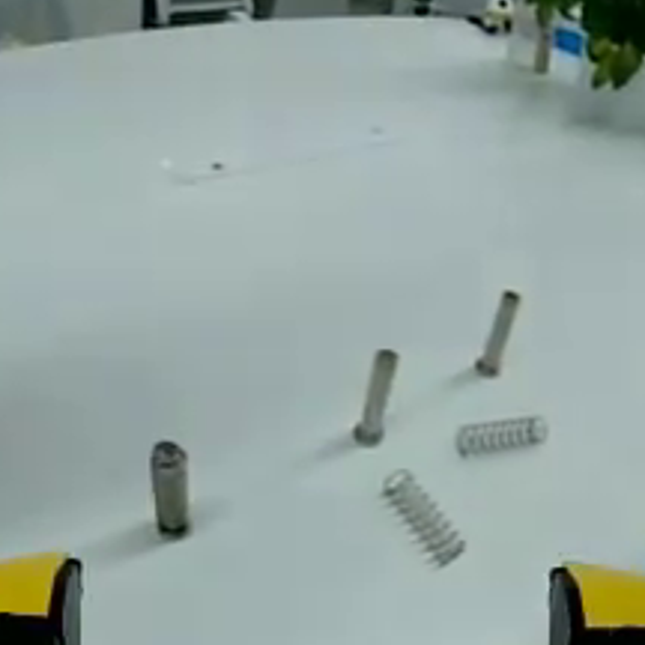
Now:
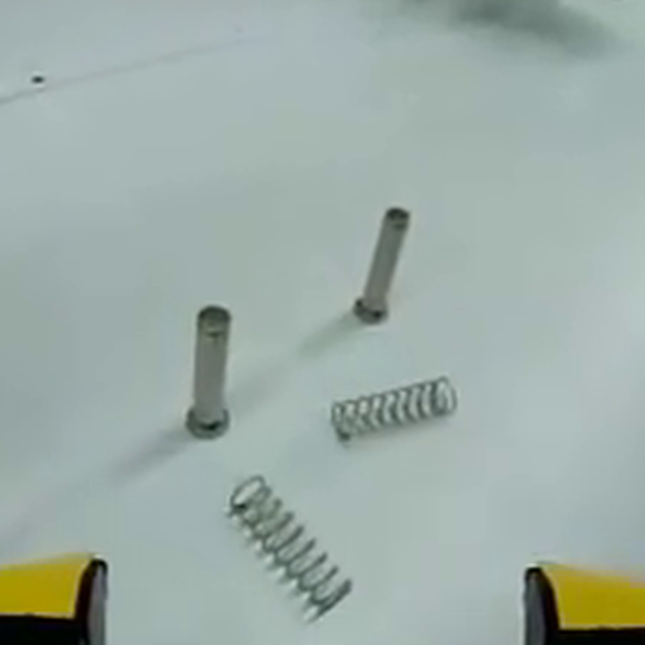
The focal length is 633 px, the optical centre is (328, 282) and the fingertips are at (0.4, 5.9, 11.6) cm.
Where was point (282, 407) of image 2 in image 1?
[421, 429]
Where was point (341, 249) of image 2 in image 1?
[465, 318]
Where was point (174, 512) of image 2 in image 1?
[340, 492]
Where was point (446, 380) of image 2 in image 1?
[541, 418]
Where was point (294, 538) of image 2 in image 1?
[427, 513]
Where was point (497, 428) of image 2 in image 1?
[575, 455]
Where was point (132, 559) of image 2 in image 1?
[310, 522]
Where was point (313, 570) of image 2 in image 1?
[438, 535]
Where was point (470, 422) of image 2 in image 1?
[555, 450]
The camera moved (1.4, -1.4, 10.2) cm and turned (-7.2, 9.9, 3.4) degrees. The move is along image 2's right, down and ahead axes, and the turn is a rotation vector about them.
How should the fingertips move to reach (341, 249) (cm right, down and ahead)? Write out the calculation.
In image 1: (465, 318)
Lens distortion: too large to triangulate
Estimated depth ~ 34.3 cm
Right of the camera = (x - centre x) * depth / focal length = (341 - 328) * 34.3 / 633 = 0.7 cm
Down from the camera = (y - centre y) * depth / focal length = (249 - 282) * 34.3 / 633 = -1.8 cm
From the fingertips = (right, down, depth) - fingertips = (0.7, -1.8, 34.3) - (0.4, 5.9, 11.6) = (0.3, -7.7, 22.7) cm
If I closed now, would that point be between the fingertips? no
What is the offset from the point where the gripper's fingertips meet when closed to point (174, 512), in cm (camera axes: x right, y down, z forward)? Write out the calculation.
In image 1: (340, 492)
Lens distortion: noticeable, but triangulation still works here
Corrected for the turn = (340, 492) rotated by (7.2, -9.9, -3.4) degrees = (241, 410)
Disparity in y = 410 - 512 = -102 px
Pixels from centre = 410 - 282 = 128 px
Depth = (focal length * move down - pixels from centre * move ahead) / disparity = (633 * (-1.4) - 128 * 10.2) / (-102) = (-886.2 - 1305.6) / (-102) = -2191.8 / (-102) = 21.5 cm
Right of the camera ~ -5.6 cm
Down from the camera ~ 8.4 cm
From the fingertips = (right, down, depth) - fingertips = (-5.6, 8.4, 21.5) - (0.4, 5.9, 11.6) = (-6.0, 2.5, 9.9) cm
If I closed now, would that point be between the fingertips? no
